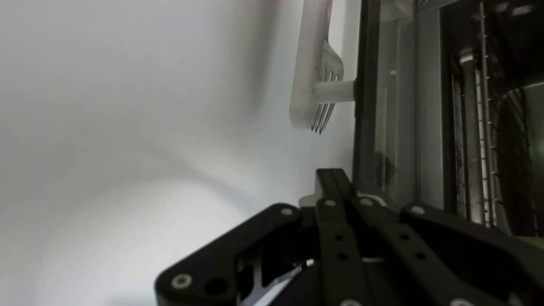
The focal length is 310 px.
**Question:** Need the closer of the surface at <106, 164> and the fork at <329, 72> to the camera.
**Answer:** surface at <106, 164>

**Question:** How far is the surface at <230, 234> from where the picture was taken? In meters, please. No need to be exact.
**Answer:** 0.11

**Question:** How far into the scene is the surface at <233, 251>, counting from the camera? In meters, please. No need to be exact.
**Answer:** 0.10

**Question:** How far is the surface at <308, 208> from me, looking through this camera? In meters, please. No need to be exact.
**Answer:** 0.14

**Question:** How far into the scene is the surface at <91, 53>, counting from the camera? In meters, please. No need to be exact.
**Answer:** 0.14

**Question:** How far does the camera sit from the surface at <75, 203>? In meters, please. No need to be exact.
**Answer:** 0.13

